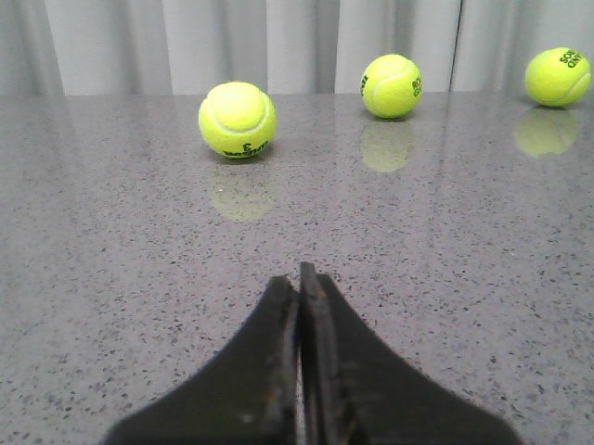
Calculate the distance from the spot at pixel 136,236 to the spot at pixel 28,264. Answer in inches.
2.5
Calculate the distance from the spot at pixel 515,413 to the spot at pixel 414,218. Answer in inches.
6.2
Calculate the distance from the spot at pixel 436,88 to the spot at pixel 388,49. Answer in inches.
3.4
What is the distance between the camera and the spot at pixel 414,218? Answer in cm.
31.4
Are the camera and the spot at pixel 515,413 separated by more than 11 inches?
No.
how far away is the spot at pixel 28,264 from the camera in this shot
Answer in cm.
27.7
